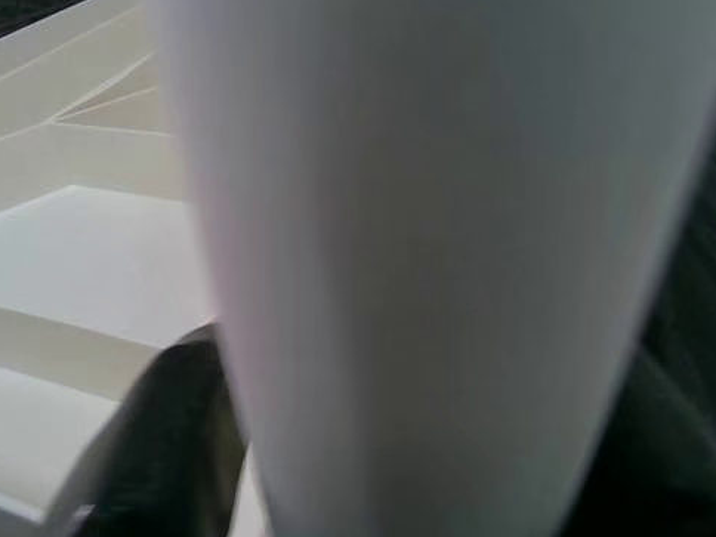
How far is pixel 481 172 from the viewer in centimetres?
4.7

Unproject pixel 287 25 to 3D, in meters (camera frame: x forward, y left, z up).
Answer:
(0.042, 0.005, 0.017)

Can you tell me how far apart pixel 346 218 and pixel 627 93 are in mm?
24

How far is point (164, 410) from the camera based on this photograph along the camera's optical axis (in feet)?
0.21

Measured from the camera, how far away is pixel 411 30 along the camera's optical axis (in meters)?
0.04

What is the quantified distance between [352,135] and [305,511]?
0.04 m

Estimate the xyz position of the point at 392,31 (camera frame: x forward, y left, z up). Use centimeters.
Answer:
(4.2, -0.2, 1.6)

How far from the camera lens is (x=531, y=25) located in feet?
0.14

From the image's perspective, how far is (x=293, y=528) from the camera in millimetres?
61

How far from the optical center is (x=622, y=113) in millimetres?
48

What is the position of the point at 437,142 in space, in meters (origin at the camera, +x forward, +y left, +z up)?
(0.046, -0.006, 0.009)

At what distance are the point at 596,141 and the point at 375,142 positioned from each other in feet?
0.06

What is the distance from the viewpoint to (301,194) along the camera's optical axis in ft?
0.16

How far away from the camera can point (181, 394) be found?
0.215 feet

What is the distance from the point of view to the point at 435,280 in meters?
0.05

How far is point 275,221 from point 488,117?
0.063 ft

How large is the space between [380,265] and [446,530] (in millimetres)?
26
